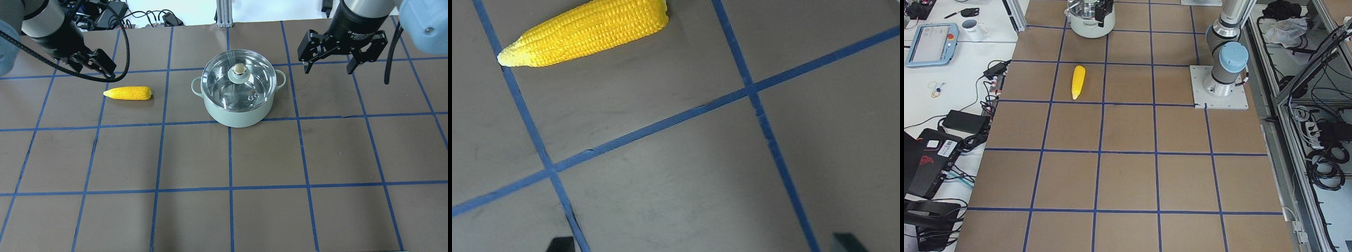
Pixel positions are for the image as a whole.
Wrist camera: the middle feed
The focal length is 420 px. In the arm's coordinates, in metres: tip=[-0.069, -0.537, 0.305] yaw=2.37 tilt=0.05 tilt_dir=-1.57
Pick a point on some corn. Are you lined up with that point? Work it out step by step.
Corn: at (588, 28)
Where the gripper would land: (688, 128)
Gap right in the image ≈ -0.098 m
Gap up in the image ≈ 0.107 m
Image right, in the arm's axes = (cos(yaw), sin(yaw)) = (cos(2.37), sin(2.37)) = (-0.717, 0.697)
Image up, in the arm's axes = (-sin(yaw), cos(yaw)) = (-0.697, -0.717)
Move = gap right × image right + gap up × image up = -0.098 × (-0.717, 0.697) + 0.107 × (-0.697, -0.717) = (-0.004, -0.145) m
New position = tip + move = (-0.069, -0.537) + (-0.004, -0.145) = (-0.073, -0.682) m
Distance to move = √((-0.004)² + (-0.145)²) = 0.145 m
Lined up (within 0.02 m)? 0.145 ≥ 0.02, so no
